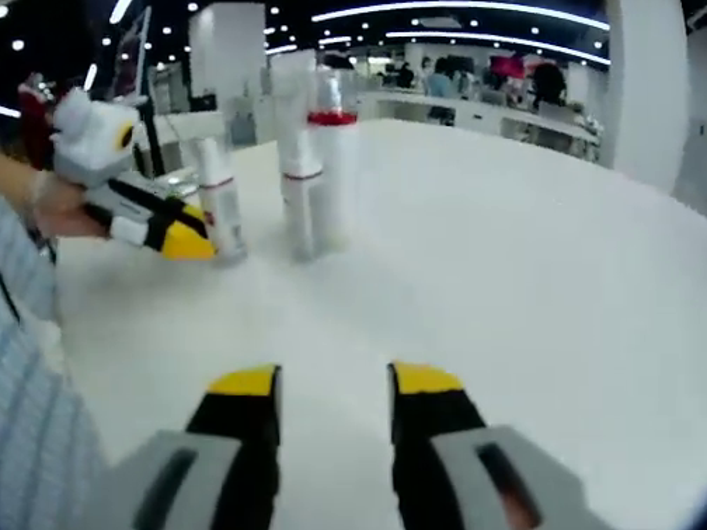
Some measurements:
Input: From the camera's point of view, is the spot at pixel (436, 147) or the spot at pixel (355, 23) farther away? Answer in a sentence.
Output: I think the spot at pixel (355, 23).
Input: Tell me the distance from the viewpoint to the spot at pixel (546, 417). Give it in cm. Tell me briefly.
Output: Roughly 13.8 centimeters from the viewpoint.
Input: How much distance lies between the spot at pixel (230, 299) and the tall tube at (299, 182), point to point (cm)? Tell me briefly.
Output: Straight line: 11.7 centimeters.
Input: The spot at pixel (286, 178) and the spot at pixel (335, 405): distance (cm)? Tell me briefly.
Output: 18.5 centimeters
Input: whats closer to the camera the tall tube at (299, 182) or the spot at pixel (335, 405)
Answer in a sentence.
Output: Pretty sure it's the spot at pixel (335, 405).
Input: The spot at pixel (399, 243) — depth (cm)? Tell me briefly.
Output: Depth: 31.3 centimeters.
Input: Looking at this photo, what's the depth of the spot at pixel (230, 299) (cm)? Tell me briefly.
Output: About 23.6 centimeters from the camera.
